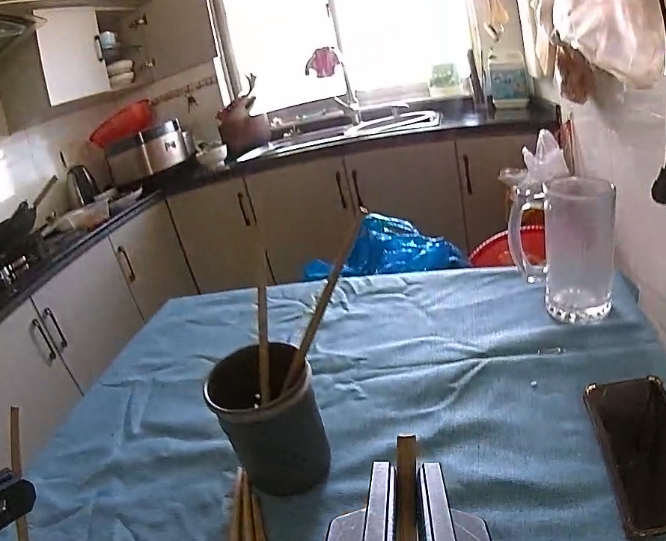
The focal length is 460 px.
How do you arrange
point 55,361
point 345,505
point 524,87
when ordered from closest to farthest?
point 345,505, point 55,361, point 524,87

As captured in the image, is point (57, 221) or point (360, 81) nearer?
point (57, 221)

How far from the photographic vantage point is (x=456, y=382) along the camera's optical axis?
0.417 m

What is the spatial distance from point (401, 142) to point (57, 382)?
1268 millimetres

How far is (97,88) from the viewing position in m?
1.669

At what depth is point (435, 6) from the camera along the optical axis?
176.1cm

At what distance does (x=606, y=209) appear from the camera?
40.5cm

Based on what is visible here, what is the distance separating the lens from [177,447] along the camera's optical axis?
0.423 metres

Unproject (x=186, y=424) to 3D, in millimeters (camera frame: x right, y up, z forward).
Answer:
(-160, -156, 453)

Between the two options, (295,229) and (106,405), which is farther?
(295,229)

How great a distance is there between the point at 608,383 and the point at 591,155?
2.775ft

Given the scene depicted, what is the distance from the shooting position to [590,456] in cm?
29.7

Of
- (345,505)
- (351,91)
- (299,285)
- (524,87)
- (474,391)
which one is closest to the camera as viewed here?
(345,505)

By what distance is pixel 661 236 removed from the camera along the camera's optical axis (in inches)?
24.08

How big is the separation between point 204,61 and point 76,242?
114.6cm

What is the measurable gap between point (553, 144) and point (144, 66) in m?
1.919

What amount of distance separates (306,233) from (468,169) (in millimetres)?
608

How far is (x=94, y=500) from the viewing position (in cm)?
37.4

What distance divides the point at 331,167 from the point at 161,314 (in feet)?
3.115

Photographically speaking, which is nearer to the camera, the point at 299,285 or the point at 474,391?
the point at 474,391

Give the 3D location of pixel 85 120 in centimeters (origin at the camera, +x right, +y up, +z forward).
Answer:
(-121.4, 77.4, 193.7)

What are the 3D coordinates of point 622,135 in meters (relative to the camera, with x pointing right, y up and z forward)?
(0.549, 0.296, 0.752)

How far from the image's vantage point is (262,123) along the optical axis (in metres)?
1.954
